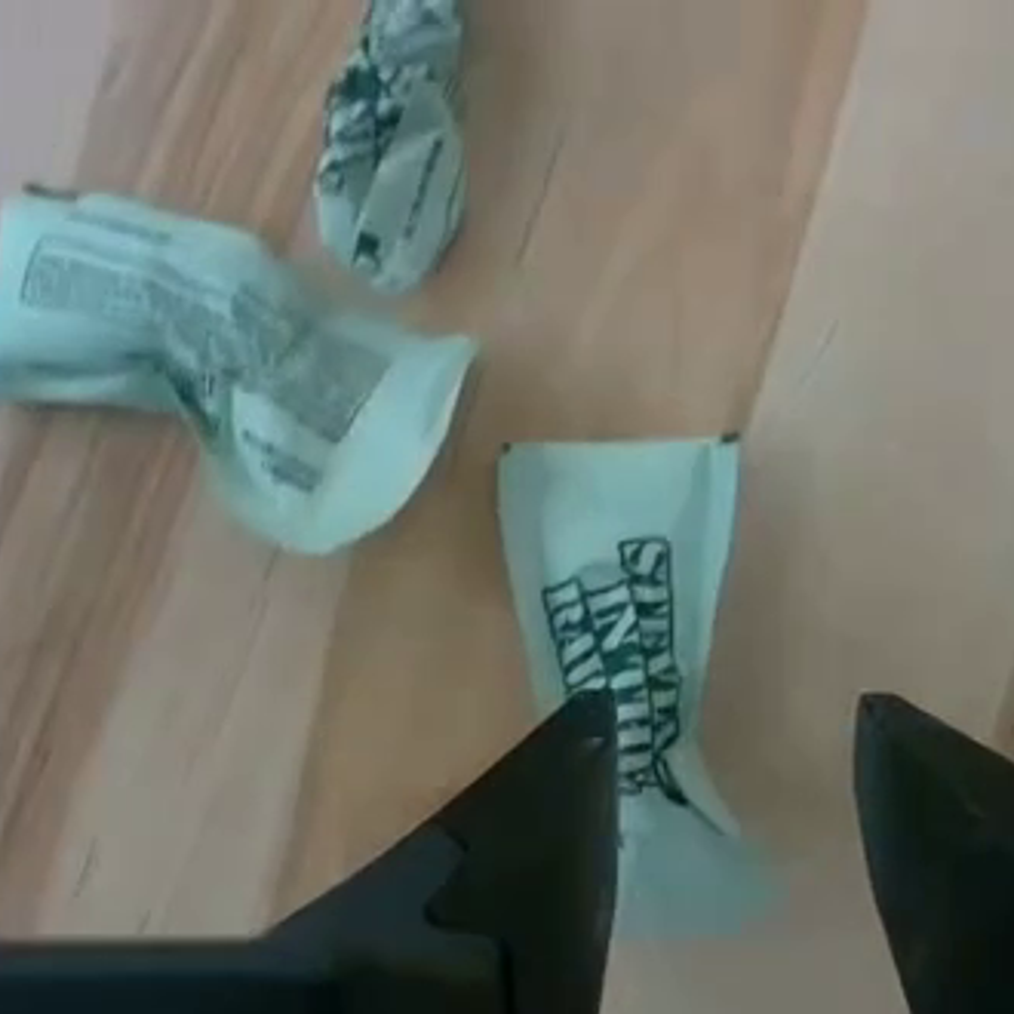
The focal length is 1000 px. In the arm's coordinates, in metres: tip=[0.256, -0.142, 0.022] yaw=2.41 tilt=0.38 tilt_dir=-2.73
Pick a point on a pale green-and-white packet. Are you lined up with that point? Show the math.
Pale green-and-white packet: at (145, 311)
Where the gripper would land: (709, 711)
Gap right in the picture ≈ -0.066 m
Gap up in the picture ≈ 0.048 m
Picture right, in the arm's axes = (cos(yaw), sin(yaw)) = (cos(2.41), sin(2.41)) = (-0.744, 0.668)
Picture up, in the arm's axes = (-sin(yaw), cos(yaw)) = (-0.668, -0.744)
Move = gap right × picture right + gap up × picture up = -0.066 × (-0.744, 0.668) + 0.048 × (-0.668, -0.744) = (0.017, -0.080) m
Goal = tip + move = (0.256, -0.142) + (0.017, -0.080) = (0.273, -0.222) m
Distance to move = √(0.017² + (-0.080)²) = 0.082 m
Lined up (within 0.02 m)? 0.082 ≥ 0.02, so no
